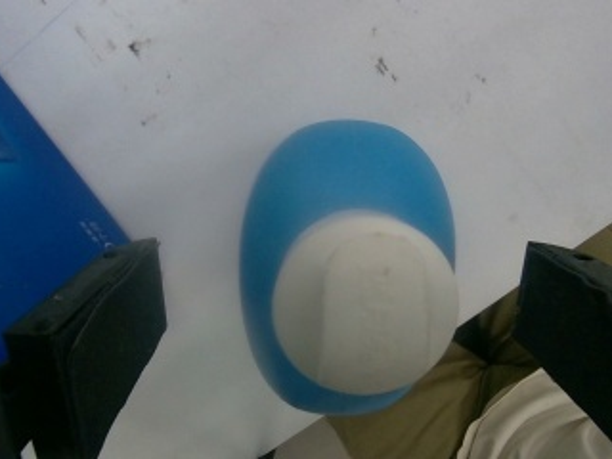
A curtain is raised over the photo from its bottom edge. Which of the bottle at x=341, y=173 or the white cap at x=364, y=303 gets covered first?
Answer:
the white cap
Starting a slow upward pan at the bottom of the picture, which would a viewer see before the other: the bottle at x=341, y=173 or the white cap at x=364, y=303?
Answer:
the white cap
